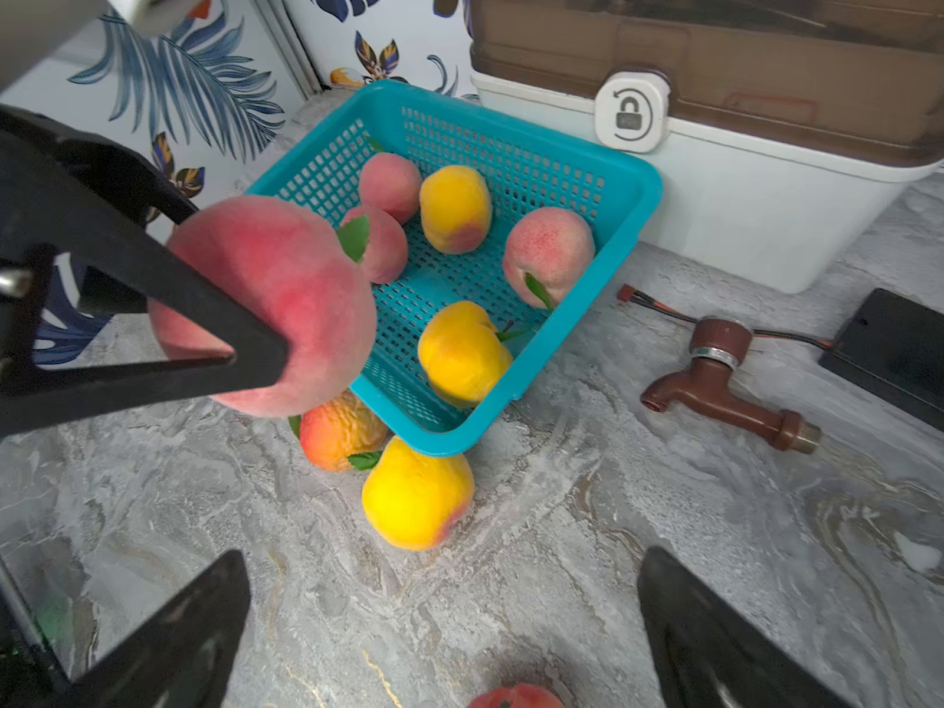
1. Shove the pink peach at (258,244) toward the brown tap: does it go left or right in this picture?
right
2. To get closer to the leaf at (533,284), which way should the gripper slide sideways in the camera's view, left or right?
right
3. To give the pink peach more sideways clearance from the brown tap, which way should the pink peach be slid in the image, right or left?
left
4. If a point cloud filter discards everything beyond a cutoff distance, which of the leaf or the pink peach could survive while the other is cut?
the pink peach
